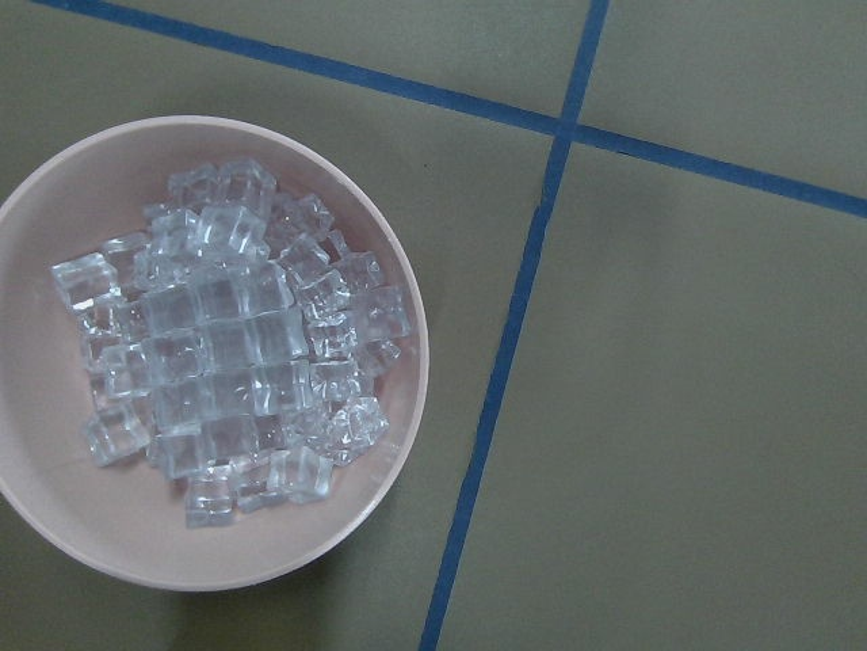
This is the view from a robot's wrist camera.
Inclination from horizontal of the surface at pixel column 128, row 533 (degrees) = 82
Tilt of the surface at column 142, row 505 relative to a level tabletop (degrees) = 61
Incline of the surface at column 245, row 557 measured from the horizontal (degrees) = 80
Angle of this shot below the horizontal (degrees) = 87
